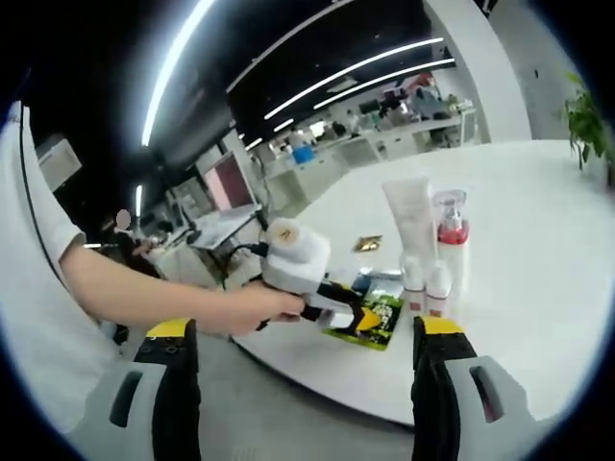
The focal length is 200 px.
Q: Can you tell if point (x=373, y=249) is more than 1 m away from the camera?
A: no
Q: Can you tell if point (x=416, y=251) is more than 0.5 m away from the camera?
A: no
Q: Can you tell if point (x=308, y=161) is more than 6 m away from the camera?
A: no
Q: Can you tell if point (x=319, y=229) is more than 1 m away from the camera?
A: no
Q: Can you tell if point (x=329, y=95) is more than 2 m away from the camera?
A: yes
